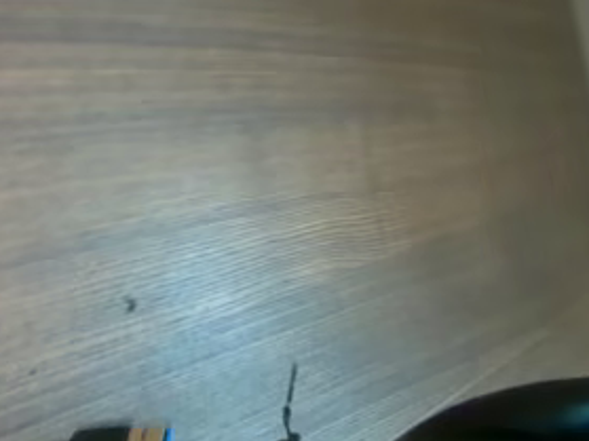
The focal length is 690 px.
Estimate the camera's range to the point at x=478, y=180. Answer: 59.7cm
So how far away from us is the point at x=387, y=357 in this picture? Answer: 47.1cm
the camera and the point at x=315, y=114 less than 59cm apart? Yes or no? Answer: yes
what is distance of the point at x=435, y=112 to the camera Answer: 56.5cm
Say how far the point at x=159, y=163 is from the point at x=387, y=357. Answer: 21.0cm
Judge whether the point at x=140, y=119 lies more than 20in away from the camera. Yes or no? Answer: no
